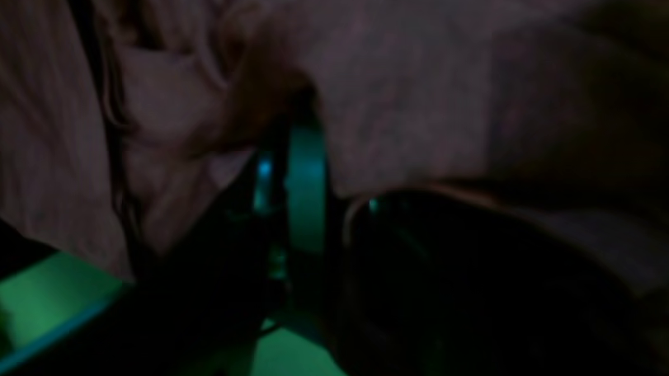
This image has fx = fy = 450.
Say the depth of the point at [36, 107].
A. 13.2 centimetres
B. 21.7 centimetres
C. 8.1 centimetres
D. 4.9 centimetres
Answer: B.
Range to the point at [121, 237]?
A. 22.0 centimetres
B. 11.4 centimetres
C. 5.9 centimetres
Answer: A.
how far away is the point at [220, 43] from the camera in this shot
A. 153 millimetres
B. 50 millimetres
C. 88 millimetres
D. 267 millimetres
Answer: A.
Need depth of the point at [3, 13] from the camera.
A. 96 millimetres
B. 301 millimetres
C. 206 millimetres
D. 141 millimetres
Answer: C.
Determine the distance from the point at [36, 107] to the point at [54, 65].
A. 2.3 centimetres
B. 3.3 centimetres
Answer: B.
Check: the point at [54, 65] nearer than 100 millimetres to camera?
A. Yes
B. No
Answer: B.
